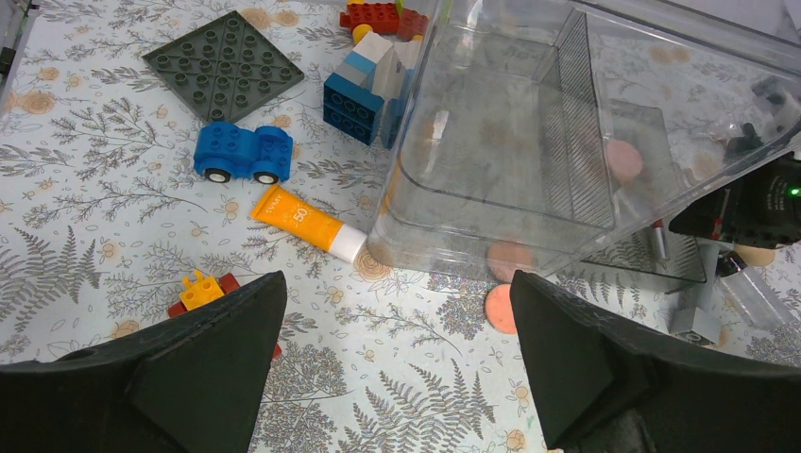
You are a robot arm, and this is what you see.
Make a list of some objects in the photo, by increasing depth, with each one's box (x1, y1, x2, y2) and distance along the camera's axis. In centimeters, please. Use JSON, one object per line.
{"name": "clear plastic container", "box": [368, 0, 801, 277], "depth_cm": 21.7}
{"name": "pink round disc", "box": [605, 140, 644, 184], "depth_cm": 23.0}
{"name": "pink round disc", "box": [486, 243, 534, 283], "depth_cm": 37.3}
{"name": "blue toy car", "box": [194, 122, 293, 184], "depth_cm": 39.9}
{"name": "orange sunscreen tube", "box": [250, 185, 366, 263], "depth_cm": 40.8}
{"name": "pink round disc", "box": [485, 284, 518, 334], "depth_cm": 42.6}
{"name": "gray plastic block", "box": [669, 308, 722, 346], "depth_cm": 43.2}
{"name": "gray plastic block", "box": [335, 62, 367, 88], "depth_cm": 43.2}
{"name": "blue toy brick", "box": [323, 74, 384, 144], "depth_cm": 43.3}
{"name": "blue toy brick", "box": [344, 51, 376, 75], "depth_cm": 44.1}
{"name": "gray plastic block", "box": [144, 11, 304, 123], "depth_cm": 46.7}
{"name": "clear plastic bottle", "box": [717, 252, 795, 331], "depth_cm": 46.8}

